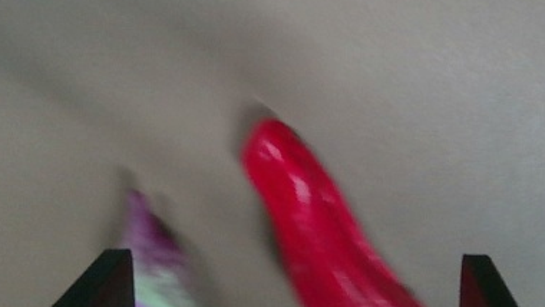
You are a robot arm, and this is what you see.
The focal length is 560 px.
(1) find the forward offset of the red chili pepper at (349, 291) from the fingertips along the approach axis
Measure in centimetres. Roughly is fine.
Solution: Around 7 cm.
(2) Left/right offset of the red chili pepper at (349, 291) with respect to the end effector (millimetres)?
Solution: Right: 17 mm.
